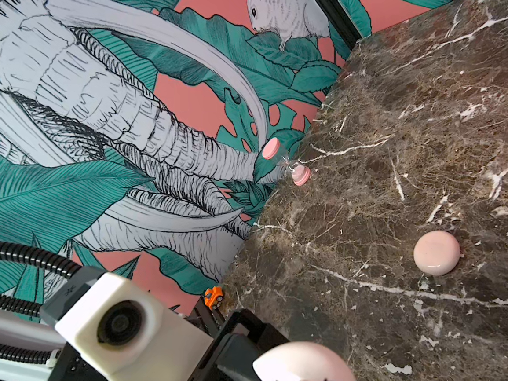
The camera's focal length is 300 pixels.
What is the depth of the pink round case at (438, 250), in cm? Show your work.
Actual size ≈ 5.0 cm
Endpoints: (420, 269), (453, 236)
Apparent size = √((453 − 420)² + (269 − 236)²) = 47 px
Distance = focal length × actual size ÷ apparent size = 300 × 5.0 ÷ 47 = 31.9 cm
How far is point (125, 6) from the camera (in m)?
0.54
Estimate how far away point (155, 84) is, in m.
0.59
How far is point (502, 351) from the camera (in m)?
0.26
